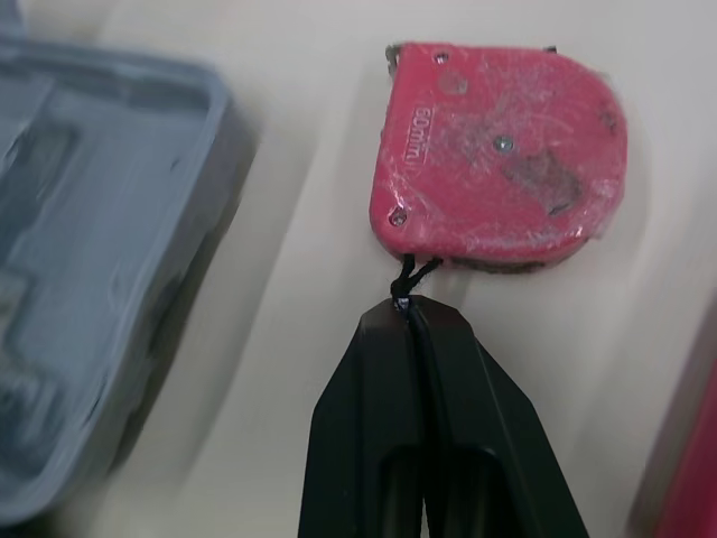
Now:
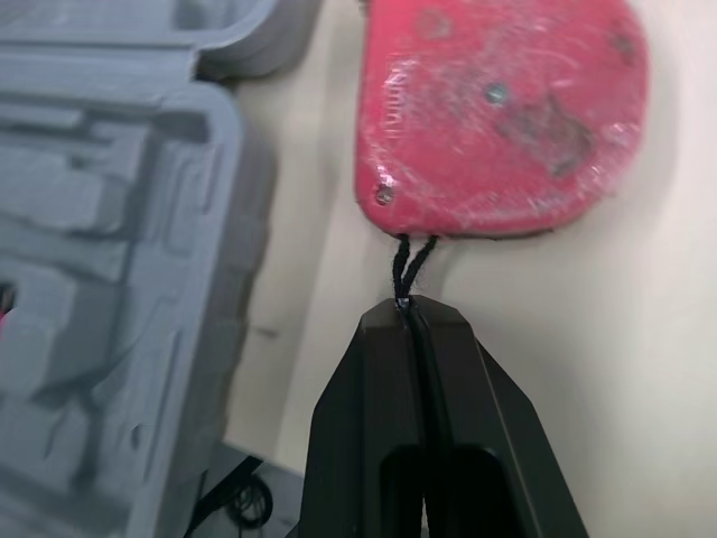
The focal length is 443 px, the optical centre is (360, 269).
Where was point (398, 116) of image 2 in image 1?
moved
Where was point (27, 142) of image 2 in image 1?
out of view
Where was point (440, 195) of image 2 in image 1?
moved
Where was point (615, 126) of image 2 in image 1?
moved
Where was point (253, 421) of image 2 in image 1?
out of view
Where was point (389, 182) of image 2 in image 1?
moved
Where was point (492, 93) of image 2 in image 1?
moved
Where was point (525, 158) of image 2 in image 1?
moved
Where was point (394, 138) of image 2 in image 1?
moved
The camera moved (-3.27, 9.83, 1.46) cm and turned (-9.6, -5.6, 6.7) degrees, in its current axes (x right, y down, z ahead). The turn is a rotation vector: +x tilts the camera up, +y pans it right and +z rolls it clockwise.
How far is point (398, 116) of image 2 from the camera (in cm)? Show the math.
In image 1: it moved, so can't triangulate
Estimated depth ≈ 9.4 cm
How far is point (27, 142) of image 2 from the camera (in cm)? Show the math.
In image 1: out of view, so can't triangulate
Estimated depth ≈ 12.5 cm
